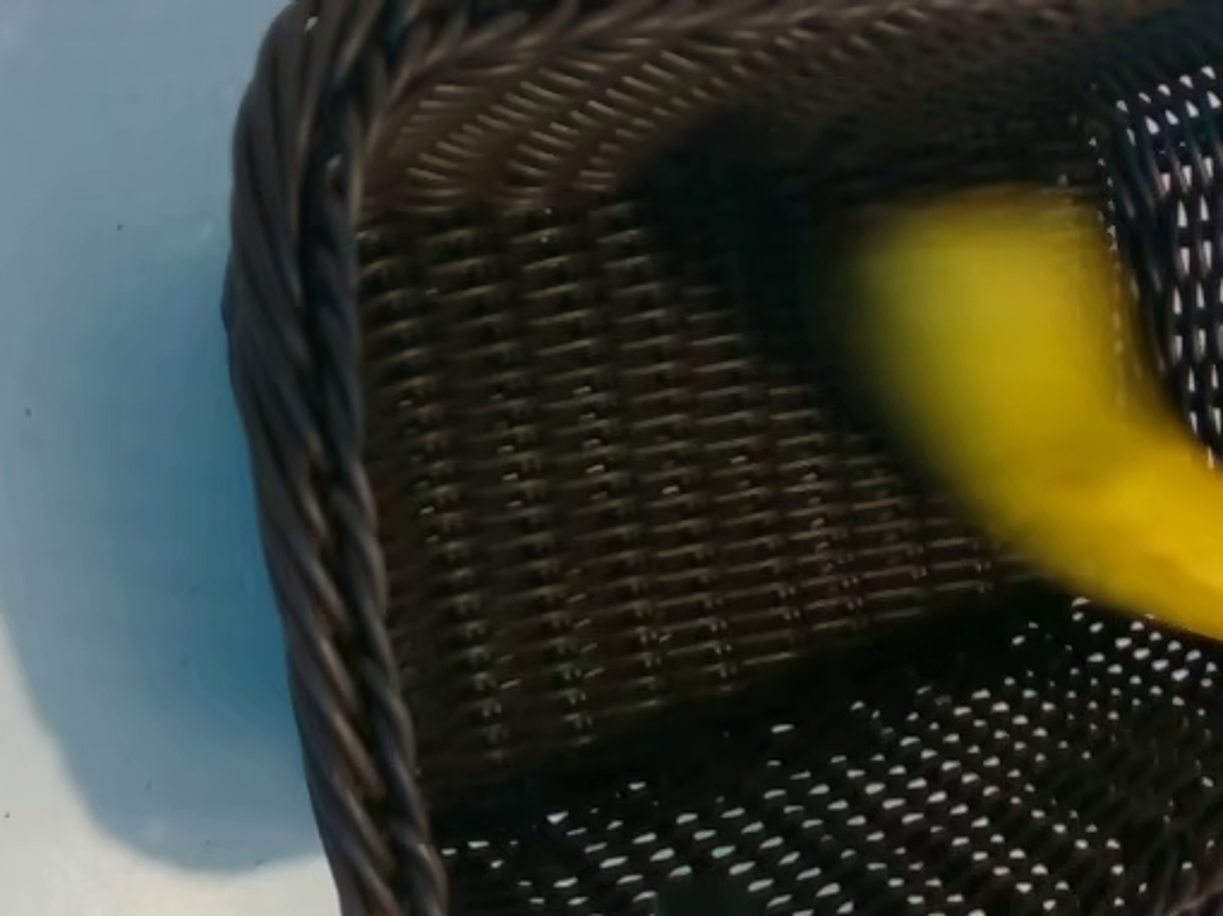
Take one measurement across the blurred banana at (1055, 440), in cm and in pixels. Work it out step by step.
True size ~ 9.4 cm
Endpoints: (933, 203), (1146, 616)
Size in pixels = sqrt((1146 - 933)**2 + (616 - 203)**2) = 465 px
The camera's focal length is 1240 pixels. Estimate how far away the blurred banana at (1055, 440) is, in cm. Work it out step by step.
Distance = focal length * true size / size in pixels = 1240 * 9.4 / 465 = 25.1 cm
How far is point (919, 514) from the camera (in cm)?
25.1
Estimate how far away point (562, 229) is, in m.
0.21
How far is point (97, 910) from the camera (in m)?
0.21
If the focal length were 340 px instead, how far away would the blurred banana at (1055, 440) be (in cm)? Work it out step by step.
Distance = focal length * true size / size in pixels = 340 * 9.4 / 465 = 6.9 cm
